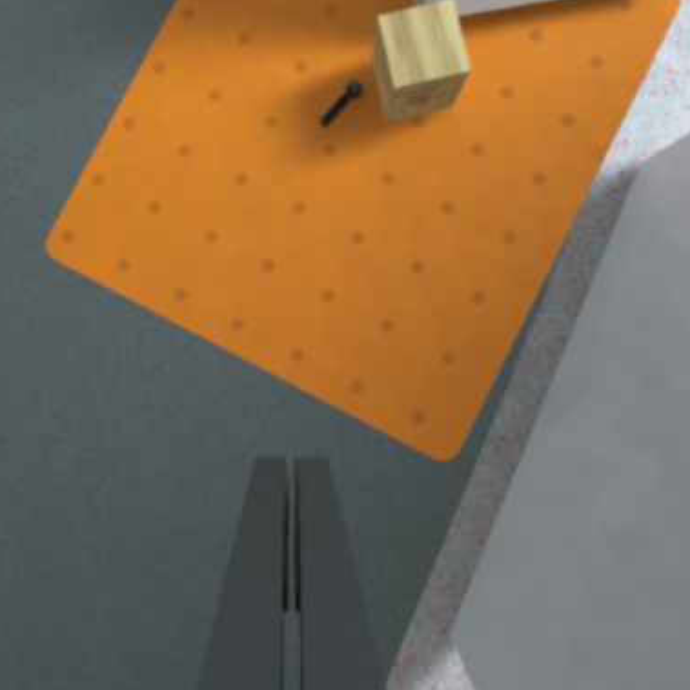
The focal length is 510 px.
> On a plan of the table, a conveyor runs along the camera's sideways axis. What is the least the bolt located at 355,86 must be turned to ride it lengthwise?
Approximately 49 degrees
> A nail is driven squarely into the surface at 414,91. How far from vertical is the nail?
Approximately 89 degrees
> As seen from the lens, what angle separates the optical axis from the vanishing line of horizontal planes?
Approximately 88 degrees
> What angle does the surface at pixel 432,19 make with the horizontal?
Approximately 0 degrees
